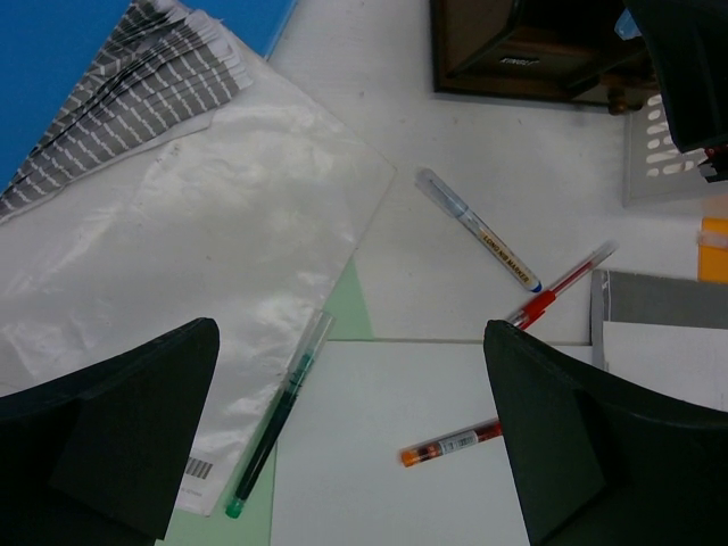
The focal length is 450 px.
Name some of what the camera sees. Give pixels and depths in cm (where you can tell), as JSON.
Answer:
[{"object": "green pen", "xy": [278, 415], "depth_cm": 28.4}, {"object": "red pen", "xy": [564, 284], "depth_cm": 36.4}, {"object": "clear marker", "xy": [479, 231]}, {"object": "plastic sleeve", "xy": [195, 251], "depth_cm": 25.4}, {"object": "orange-capped pen", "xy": [449, 440], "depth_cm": 32.8}]

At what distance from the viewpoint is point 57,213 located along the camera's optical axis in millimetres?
224

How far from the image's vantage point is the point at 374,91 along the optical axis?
310 mm

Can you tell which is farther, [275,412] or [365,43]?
[365,43]

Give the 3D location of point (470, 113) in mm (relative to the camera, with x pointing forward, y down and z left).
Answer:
(336, -126, -78)

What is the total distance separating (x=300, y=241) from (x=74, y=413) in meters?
0.21

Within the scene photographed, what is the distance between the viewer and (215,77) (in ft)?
0.76

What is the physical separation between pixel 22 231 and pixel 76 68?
92 millimetres

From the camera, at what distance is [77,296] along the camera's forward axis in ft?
0.76

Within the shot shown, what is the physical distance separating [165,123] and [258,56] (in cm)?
6.8

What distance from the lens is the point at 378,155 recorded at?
0.988 ft

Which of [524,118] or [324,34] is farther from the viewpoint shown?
[524,118]

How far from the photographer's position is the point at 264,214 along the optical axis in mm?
270

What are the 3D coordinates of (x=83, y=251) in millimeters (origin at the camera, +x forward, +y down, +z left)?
(230, -14, 148)

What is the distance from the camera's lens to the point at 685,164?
13.34 inches

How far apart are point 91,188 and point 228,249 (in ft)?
0.25

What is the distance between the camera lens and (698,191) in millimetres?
330

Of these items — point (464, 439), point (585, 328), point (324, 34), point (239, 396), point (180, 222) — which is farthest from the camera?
point (585, 328)
